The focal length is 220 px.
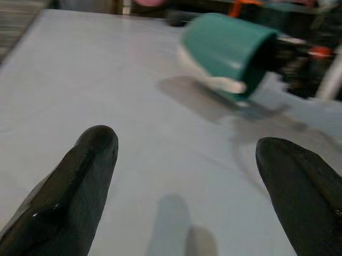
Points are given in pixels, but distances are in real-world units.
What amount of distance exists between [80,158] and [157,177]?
0.099 meters

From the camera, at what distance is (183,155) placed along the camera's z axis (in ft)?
0.613

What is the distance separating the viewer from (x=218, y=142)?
0.678 feet

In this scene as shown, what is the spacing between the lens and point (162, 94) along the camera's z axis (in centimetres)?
26.6

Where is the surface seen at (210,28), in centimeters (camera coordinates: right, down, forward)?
(4.0, -10.9, 23.7)

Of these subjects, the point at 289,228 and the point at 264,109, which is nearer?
the point at 289,228

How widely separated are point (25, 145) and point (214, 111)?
0.610 ft

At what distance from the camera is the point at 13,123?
19.0cm

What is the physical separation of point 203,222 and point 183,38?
0.204m

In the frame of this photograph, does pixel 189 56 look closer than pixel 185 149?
No

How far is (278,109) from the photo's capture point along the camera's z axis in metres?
0.276

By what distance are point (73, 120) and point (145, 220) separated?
0.398ft

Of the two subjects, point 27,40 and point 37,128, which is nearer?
point 37,128

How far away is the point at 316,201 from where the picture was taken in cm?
6.4

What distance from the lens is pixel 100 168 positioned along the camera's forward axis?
7.8 centimetres

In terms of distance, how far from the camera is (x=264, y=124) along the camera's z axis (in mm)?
244

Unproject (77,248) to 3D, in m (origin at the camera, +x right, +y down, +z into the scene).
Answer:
(-0.028, 0.036, 0.064)
